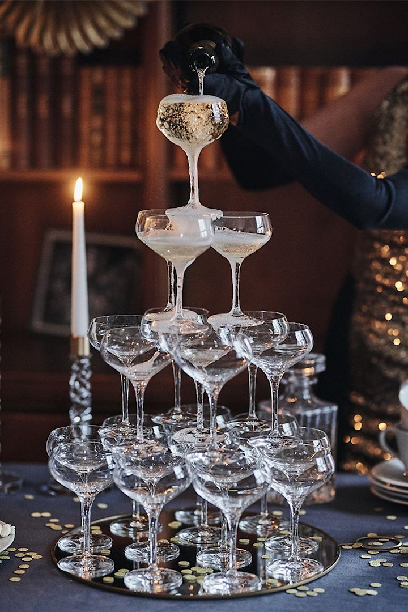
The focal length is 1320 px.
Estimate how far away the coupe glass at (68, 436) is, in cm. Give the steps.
Edges: (77, 425), (93, 553)
Physical span: about 17.6 cm
Span in pixels = sqrt((93 - 77)^2 + (553 - 425)^2) = 129 px
Depth = focal length * physical span / span in pixels = 1320 * 17.6 / 129 = 180.1 cm
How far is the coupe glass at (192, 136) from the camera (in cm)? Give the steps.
Edges: (190, 94), (182, 216)
Physical span: about 16.1 cm
Span in pixels = sqrt((190 - 182)^2 + (216 - 94)^2) = 122 px
Depth = focal length * physical span / span in pixels = 1320 * 16.1 / 122 = 174.2 cm
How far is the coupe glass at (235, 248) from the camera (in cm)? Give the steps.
Edges: (243, 212), (238, 326)
Physical span: about 15.5 cm
Span in pixels = sqrt((243 - 238)^2 + (326 - 212)^2) = 114 px
Depth = focal length * physical span / span in pixels = 1320 * 15.5 / 114 = 179.5 cm
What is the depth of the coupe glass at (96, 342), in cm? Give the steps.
Edges: (114, 315), (114, 425)
Physical span: about 15.3 cm
Span in pixels = 425 - 315 = 110 px
Depth = focal length * physical span / span in pixels = 1320 * 15.3 / 110 = 183.6 cm
